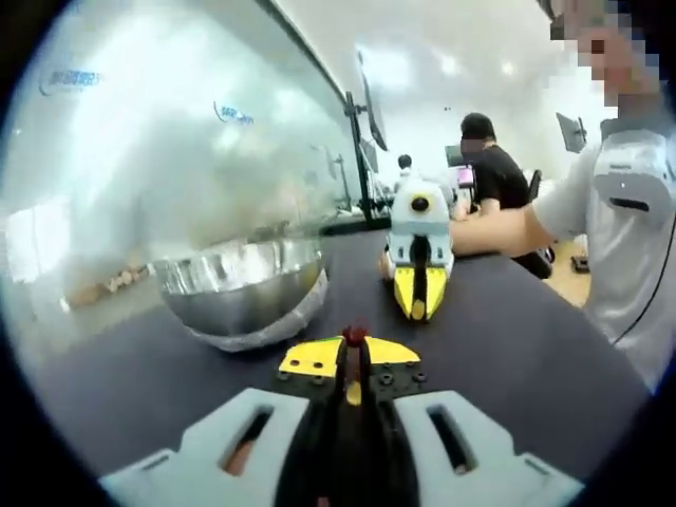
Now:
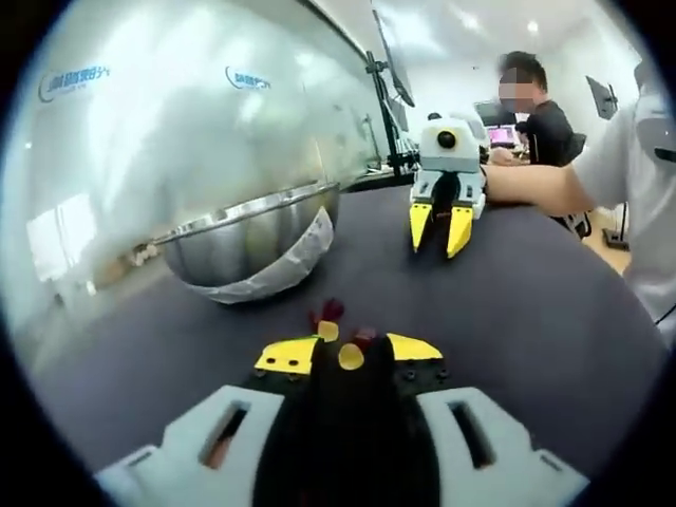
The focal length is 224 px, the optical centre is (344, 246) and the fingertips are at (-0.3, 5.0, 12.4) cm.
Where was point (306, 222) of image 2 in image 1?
[309, 282]
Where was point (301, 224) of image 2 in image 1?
[303, 283]
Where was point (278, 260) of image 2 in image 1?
[285, 315]
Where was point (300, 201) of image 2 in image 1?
[303, 266]
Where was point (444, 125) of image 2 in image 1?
[418, 189]
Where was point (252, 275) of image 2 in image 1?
[263, 328]
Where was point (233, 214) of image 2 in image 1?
[231, 264]
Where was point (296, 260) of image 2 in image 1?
[300, 314]
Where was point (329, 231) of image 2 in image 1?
[325, 288]
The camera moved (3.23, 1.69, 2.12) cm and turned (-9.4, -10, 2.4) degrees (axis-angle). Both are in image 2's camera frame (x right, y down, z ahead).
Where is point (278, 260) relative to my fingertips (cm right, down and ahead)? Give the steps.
In image 1: (285, 315)
Lens distortion: small
With the camera's turn undone = (285, 315) rotated by (9.4, 10, -2.4) degrees = (329, 276)
Parallax in x = 329 - 278 = 51 px
Pixels from centre = 329 - 344 = -15 px
Depth = (focal length · move right - pixels from centre · move ahead) / parallax = (224 · 3.23 - (-15) · 2.12) / 51 = (723.52 - (-31.8)) / 51 = 755.32 / 51 = 14.8 cm
Right of the camera ≈ -4.5 cm
Down from the camera ≈ 1.0 cm
From the fingertips = (right, down, depth) - fingertips = (-4.5, 1.0, 14.8) - (-0.3, 5.0, 12.4) = (-4.2, -4.0, 2.4) cm
Is that point where the fingertips would close? no
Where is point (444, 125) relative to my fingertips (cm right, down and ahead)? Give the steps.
In image 1: (418, 189)
Lens distortion: too large to triangulate
Estimated depth ≈ 20.9 cm
Right of the camera ≈ 11.3 cm
Down from the camera ≈ -13.8 cm
From the fingertips = (right, down, depth) - fingertips = (11.3, -13.8, 20.9) - (-0.3, 5.0, 12.4) = (11.6, -18.8, 8.5) cm
Is that point where the fingertips would close? no
